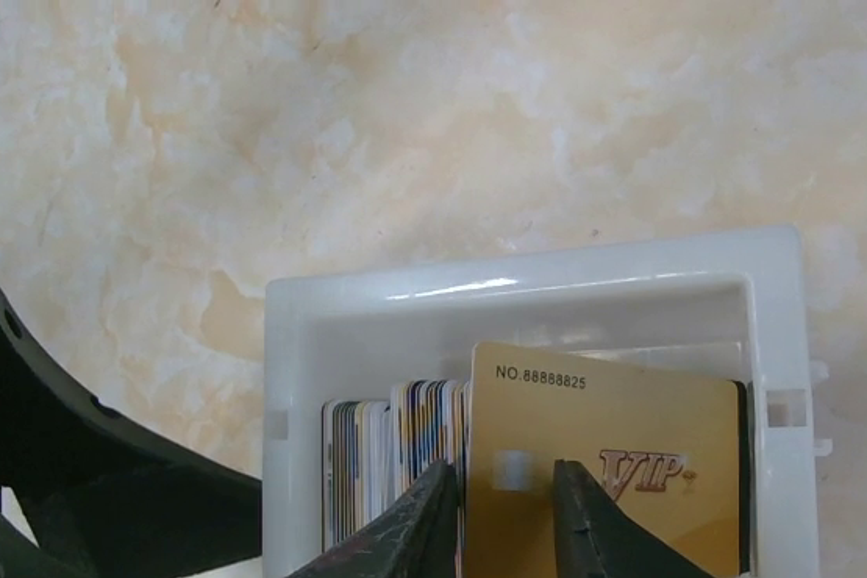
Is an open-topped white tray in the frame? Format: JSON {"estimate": true}
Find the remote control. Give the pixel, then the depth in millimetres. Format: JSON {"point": null, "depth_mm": null}
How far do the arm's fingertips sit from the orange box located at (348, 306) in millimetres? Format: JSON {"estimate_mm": null}
